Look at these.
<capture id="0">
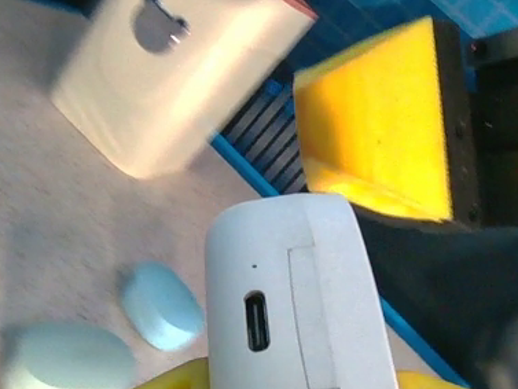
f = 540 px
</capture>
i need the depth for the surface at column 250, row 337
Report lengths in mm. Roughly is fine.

73 mm

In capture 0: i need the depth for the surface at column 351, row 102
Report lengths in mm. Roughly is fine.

126 mm

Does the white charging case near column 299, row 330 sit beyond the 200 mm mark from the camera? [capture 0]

no

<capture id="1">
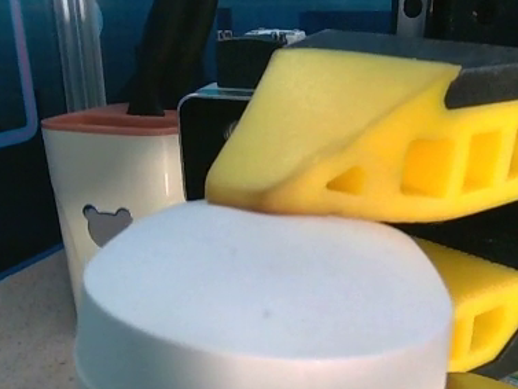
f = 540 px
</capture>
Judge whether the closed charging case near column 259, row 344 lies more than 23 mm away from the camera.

yes

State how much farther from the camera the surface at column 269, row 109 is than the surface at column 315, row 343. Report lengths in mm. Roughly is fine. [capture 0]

638 mm

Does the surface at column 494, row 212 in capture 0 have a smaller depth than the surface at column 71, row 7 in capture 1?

yes

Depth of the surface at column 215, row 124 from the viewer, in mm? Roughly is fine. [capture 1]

173 mm

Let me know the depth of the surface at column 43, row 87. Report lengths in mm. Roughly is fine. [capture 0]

499 mm

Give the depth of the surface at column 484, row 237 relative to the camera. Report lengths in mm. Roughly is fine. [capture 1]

127 mm

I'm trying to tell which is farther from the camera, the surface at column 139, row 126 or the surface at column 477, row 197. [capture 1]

the surface at column 139, row 126

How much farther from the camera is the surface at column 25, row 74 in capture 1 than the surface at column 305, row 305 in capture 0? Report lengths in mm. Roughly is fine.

616 mm

